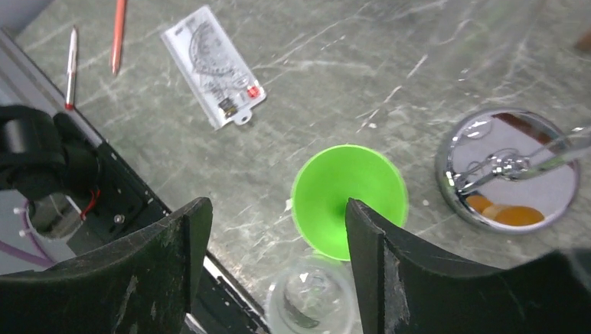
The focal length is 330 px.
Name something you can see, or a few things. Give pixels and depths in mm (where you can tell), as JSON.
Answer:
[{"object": "protractor case", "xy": [213, 66], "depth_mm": 456}, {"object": "clear wine glass", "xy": [311, 311]}, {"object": "green wine glass", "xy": [343, 196]}, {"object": "red pen", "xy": [117, 28], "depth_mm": 484}]

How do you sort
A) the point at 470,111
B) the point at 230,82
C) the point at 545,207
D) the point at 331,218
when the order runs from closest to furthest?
the point at 331,218
the point at 545,207
the point at 470,111
the point at 230,82

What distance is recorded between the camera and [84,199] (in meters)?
0.431

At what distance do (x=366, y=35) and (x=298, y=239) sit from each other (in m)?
0.280

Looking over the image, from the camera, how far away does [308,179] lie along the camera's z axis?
25.2 cm

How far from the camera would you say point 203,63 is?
0.458m

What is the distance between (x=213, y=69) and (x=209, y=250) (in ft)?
0.797

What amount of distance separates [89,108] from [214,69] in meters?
0.194

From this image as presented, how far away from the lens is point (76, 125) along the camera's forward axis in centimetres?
46.3

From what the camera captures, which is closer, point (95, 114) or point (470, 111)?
point (470, 111)

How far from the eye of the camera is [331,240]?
25.1cm

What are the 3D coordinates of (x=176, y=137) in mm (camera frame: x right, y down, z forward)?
(-162, -41, 447)

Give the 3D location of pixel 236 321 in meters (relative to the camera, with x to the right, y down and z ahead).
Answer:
(-0.071, 0.183, 0.393)

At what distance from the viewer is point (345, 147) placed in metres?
0.251

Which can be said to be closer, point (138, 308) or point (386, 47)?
point (138, 308)

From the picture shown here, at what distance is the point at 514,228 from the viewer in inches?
14.17

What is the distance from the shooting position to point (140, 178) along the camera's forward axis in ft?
1.453

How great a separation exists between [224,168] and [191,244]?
0.319 meters
